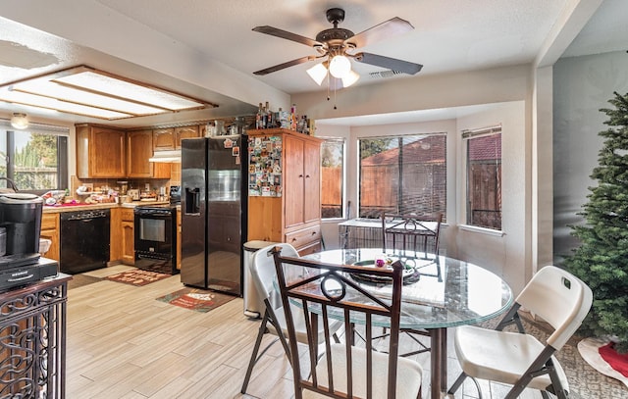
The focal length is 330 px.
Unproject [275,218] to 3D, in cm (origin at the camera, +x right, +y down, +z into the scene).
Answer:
(-41, 20, 344)

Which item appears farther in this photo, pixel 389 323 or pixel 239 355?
pixel 239 355

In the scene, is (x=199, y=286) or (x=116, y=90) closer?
(x=116, y=90)

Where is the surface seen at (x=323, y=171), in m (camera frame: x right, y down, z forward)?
(0.14, -0.42, 4.83)

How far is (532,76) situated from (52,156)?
630cm

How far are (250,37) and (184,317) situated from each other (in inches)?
102

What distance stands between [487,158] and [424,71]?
4.36 feet

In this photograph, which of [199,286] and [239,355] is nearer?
[239,355]

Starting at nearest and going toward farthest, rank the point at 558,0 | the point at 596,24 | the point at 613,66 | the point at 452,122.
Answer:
the point at 558,0, the point at 596,24, the point at 613,66, the point at 452,122

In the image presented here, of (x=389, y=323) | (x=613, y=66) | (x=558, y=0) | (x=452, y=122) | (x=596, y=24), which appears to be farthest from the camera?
(x=452, y=122)

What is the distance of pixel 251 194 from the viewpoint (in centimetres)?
359

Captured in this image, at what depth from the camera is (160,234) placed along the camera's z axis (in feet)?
14.7

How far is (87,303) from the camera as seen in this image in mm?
3430

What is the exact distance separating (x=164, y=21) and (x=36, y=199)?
1559 millimetres

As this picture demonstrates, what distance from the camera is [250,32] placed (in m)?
2.58

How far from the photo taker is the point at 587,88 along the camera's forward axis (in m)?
3.07

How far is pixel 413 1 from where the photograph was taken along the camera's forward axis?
2143mm

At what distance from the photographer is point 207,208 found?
3.76m

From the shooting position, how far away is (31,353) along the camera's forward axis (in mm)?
1462

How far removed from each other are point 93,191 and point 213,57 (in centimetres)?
351

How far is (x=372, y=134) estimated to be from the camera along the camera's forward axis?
4.68 meters

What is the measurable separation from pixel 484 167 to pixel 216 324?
3.46 metres

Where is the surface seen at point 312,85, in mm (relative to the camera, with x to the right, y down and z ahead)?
(-18, -1384, 3955)
